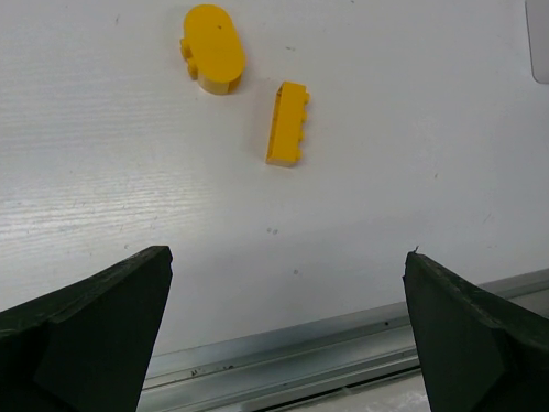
1. how far past the spot at 212,20 is the spot at 544,245, depth-wise
[metres] Round it.
approximately 0.08 m
2. Okay, the spot at 65,360 versus the metal rail at 391,328: which one's closer to the camera?
the spot at 65,360
3. farther from camera: the spot at 280,346 or the spot at 495,403?
the spot at 280,346
4. If you stretched a string from the spot at 65,360 straight to the metal rail at 391,328, how long would it be (metres)? Round it.
approximately 0.34 m
